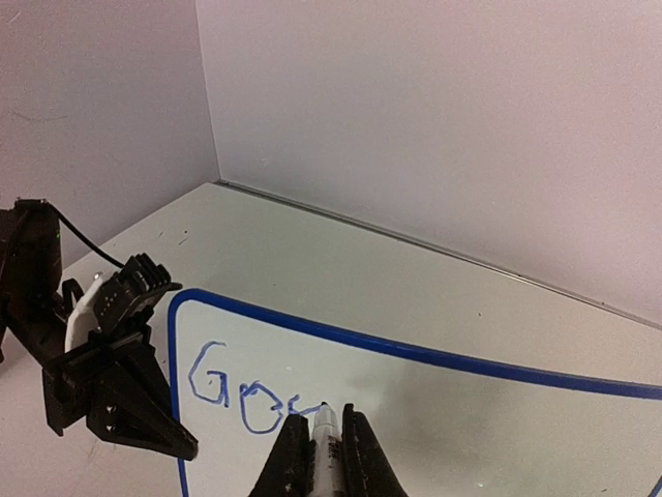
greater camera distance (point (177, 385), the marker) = point (177, 385)
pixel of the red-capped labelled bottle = Not in view.
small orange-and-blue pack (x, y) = Not visible.
